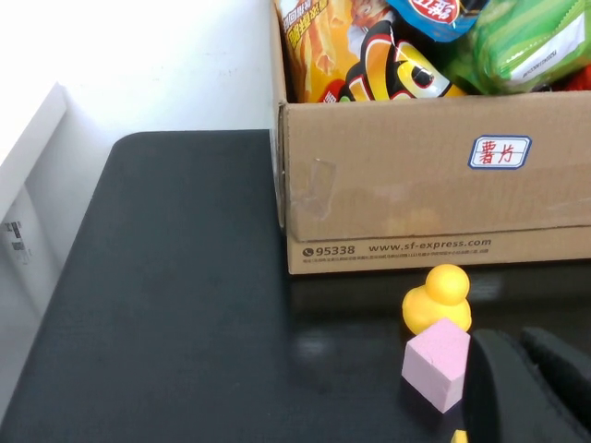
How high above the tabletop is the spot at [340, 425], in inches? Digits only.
0.0

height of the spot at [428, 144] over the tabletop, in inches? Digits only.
5.0

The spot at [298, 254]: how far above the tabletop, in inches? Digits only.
1.2

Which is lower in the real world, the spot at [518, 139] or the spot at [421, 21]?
spot at [518, 139]

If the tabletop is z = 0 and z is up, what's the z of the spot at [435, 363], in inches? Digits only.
1.5

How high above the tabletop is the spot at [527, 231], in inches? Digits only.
1.5

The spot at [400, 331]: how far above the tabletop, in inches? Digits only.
0.0

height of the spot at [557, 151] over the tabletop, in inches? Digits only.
4.5

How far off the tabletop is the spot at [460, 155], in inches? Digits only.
4.6

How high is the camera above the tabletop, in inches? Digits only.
12.7

